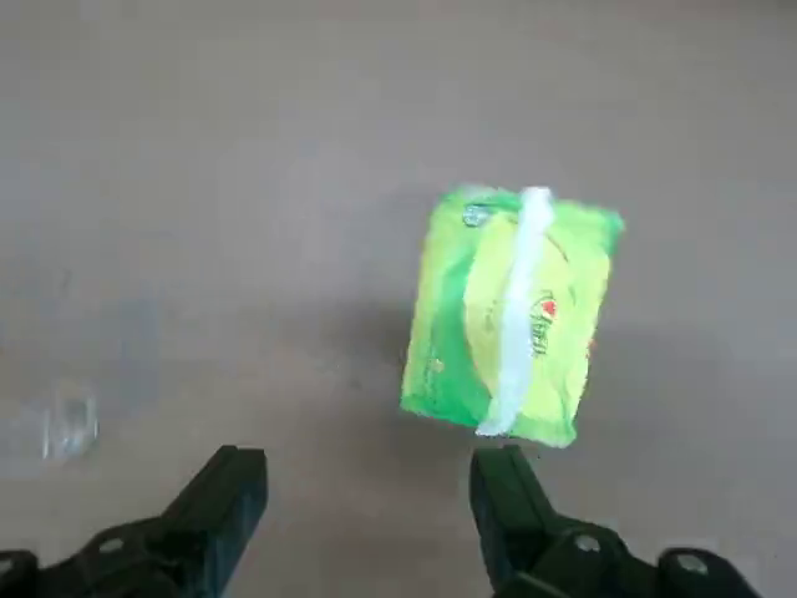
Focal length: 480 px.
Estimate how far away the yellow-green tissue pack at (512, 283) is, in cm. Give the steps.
Physical span ≈ 12.8 cm
Endpoints: (478, 434), (534, 187)
Apparent span = √((534 - 478)² + (434 - 187)²) = 253 px
Depth = focal length × physical span / apparent span = 480 × 12.8 / 253 = 24.3 cm
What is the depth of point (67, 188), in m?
0.318
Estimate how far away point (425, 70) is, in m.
0.305
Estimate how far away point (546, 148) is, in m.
0.305
